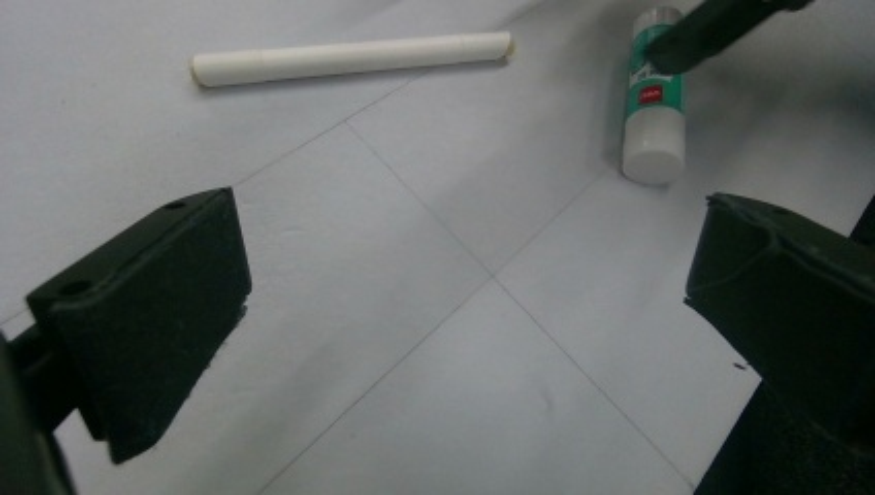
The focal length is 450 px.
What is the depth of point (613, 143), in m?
0.22
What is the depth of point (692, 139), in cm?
23.1
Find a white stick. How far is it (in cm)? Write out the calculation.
Position in the image: (351, 56)
Endpoints: (193, 72), (513, 41)
Apparent size = sqrt((513 - 193)**2 + (72 - 41)**2) = 321 px
True size ~ 14.5 cm
Distance = focal length * true size / apparent size = 450 * 14.5 / 321 = 20.3 cm
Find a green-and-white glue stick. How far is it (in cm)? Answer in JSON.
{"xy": [653, 97], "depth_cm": 20.4}
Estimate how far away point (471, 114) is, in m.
0.21
